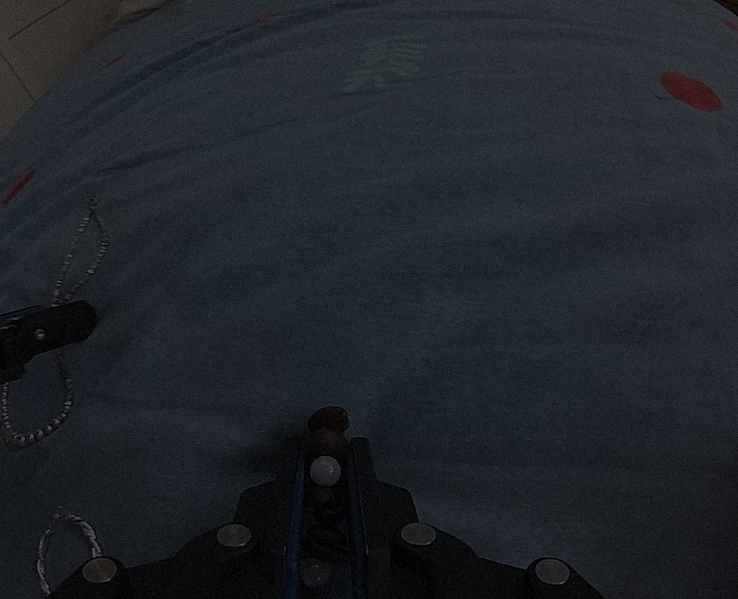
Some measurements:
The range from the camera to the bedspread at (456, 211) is 0.156 m.
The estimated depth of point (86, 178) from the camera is 0.253 m.
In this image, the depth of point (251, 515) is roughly 0.079 m.
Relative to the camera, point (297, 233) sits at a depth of 0.165 m.
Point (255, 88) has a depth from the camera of 0.269 m.
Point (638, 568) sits 0.077 m from the camera.
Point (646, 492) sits 0.088 m from the camera.
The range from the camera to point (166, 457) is 0.117 m.
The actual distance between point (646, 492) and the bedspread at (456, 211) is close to 0.113 m.
